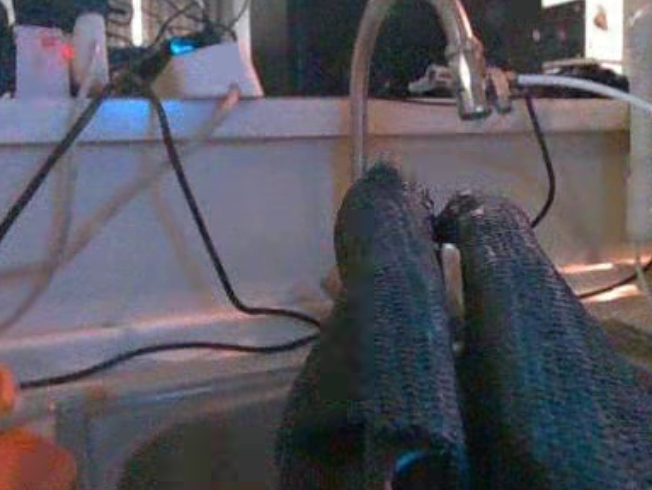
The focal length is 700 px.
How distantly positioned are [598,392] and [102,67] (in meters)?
0.58

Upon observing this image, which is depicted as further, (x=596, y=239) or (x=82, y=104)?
(x=596, y=239)

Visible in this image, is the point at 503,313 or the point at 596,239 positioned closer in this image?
the point at 503,313

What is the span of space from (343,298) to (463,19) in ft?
1.41

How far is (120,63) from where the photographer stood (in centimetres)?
60.6

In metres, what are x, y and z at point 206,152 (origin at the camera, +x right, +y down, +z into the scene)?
(-0.103, -0.080, 0.605)

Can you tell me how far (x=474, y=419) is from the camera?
6.6cm

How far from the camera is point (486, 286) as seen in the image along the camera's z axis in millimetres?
73

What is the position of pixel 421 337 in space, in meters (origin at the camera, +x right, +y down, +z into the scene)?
(0.009, 0.009, 0.063)

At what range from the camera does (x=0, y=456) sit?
17.64 inches

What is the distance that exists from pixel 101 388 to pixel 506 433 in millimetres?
558

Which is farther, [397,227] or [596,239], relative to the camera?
[596,239]

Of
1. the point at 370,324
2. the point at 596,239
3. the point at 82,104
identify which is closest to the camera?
the point at 370,324

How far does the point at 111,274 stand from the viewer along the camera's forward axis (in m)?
0.60

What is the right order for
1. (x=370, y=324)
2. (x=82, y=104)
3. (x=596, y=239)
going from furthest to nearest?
(x=596, y=239) > (x=82, y=104) > (x=370, y=324)

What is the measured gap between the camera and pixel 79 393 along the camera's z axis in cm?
56.5

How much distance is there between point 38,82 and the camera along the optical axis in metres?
0.59

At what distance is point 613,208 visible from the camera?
30.71 inches

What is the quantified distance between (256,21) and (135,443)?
0.52 meters

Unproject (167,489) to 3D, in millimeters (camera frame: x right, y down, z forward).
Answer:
(-108, 168, 495)

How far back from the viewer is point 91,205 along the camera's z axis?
1.882ft

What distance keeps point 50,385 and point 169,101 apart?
0.25 meters

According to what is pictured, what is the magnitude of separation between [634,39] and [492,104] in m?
0.29
